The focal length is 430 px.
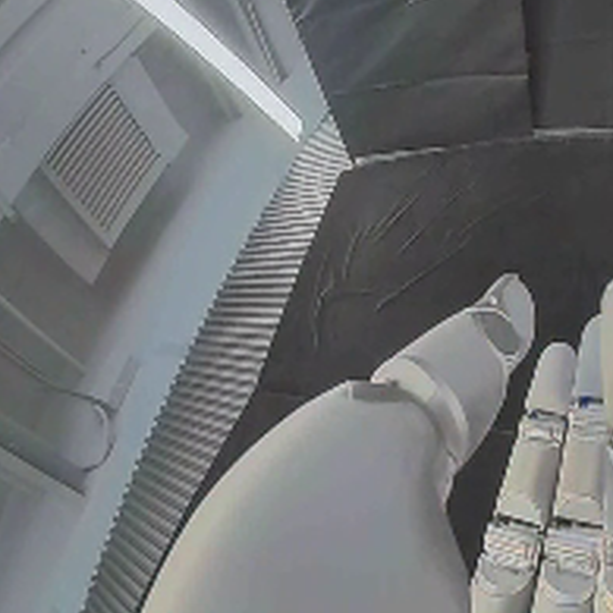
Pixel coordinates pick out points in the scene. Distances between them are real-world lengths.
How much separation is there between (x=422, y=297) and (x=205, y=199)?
1.290 meters

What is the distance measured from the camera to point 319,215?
1.503 m

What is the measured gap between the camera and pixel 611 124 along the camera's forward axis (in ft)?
3.180

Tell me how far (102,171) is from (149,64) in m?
0.512

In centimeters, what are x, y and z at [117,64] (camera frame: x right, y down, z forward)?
(-78.0, -79.4, 165.4)

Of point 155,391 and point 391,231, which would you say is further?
point 155,391

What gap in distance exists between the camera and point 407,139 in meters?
1.383

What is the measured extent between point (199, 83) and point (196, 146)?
1.040ft

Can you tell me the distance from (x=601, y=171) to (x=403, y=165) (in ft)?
2.029

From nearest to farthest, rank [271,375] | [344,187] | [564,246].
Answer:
[564,246] < [271,375] < [344,187]

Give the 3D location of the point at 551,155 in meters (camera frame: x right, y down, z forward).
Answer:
(0.635, -0.366, 1.032)

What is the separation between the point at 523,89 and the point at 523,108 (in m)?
0.047

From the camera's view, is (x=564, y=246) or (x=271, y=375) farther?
(x=271, y=375)

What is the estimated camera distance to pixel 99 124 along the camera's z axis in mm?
1793

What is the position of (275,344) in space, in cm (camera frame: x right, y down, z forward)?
(-8.8, 8.3, 122.4)

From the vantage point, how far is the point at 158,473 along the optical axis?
1315mm

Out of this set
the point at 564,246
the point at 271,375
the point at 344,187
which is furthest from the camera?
the point at 344,187

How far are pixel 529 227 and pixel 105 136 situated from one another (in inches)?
67.32

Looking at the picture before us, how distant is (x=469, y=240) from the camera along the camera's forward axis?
1.015 meters

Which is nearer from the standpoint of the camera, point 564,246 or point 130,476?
point 564,246

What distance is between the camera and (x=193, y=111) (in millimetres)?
2168

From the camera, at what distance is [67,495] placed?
1.465 m

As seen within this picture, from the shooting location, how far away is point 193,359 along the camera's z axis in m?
1.507
